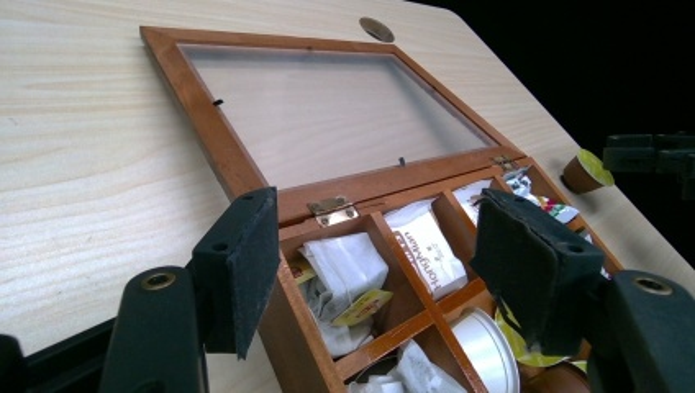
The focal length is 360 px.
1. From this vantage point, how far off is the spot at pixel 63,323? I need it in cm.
15.0 centimetres
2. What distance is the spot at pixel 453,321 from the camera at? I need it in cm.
19.4 centimetres
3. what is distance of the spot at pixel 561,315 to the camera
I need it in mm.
70 millimetres
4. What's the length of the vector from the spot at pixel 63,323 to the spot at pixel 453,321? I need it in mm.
185 millimetres
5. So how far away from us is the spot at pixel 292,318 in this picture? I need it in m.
0.146 metres
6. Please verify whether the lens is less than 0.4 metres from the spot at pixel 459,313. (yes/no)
yes
